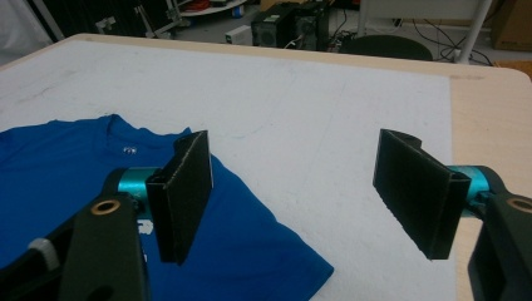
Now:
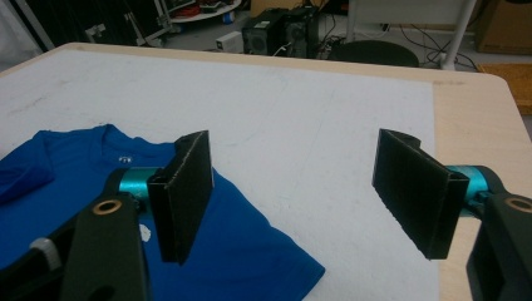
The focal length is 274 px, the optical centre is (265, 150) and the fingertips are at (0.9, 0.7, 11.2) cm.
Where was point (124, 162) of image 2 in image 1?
[129, 153]
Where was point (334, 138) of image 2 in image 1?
[344, 132]
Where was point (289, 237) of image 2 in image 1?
[296, 234]
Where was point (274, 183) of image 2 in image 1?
[281, 178]
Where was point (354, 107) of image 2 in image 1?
[366, 100]
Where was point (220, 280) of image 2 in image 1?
[223, 277]
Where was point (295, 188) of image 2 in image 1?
[303, 183]
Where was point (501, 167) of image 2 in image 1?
[522, 166]
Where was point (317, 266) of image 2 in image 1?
[325, 265]
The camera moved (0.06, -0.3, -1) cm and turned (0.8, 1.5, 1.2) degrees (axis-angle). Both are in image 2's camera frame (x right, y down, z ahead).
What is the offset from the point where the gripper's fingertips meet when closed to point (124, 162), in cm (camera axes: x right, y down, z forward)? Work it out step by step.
Match in image 1: (129, 153)
Lens distortion: small
Corrected for the turn = (129, 153) rotated by (-0.8, -1.5, -1.2) degrees = (120, 160)
Shift in x = 120 - 124 = -4 px, too small to triangulate
Depth by eye ~ 31.1 cm
Right of the camera = (x - centre x) * depth / focal length = (124 - 265) * 31.1 / 274 = -16.0 cm
Down from the camera = (y - centre y) * depth / focal length = (162 - 150) * 31.1 / 274 = 1.4 cm
Offset = (right, down, depth) - fingertips = (-16.0, 1.4, 31.1) - (0.9, 0.7, 11.2) = (-16.9, 0.7, 19.9) cm
Between the fingers? no
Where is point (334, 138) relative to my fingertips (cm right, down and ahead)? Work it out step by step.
Match in image 1: (344, 132)
Lens distortion: small
Corrected for the turn = (344, 132) rotated by (-0.8, -1.5, -1.2) degrees = (336, 134)
Shift in y = 134 - 138 = -4 px, too small to triangulate
Depth by eye ~ 31.1 cm
Right of the camera = (x - centre x) * depth / focal length = (334 - 265) * 31.1 / 274 = 7.8 cm
Down from the camera = (y - centre y) * depth / focal length = (138 - 150) * 31.1 / 274 = -1.4 cm
Offset = (right, down, depth) - fingertips = (7.8, -1.4, 31.1) - (0.9, 0.7, 11.2) = (6.9, -2.1, 19.9) cm
Between the fingers? no
